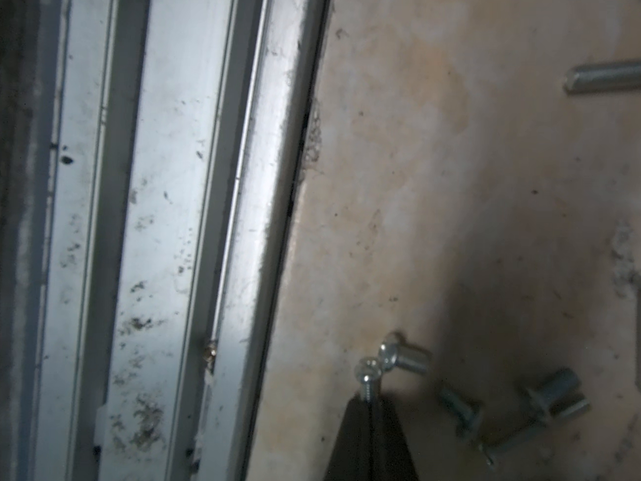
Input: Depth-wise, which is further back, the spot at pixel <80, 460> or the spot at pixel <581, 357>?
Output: The spot at pixel <80, 460>.
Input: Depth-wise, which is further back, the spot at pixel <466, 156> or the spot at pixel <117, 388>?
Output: The spot at pixel <117, 388>.
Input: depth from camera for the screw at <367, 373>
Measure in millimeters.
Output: 89 millimetres.
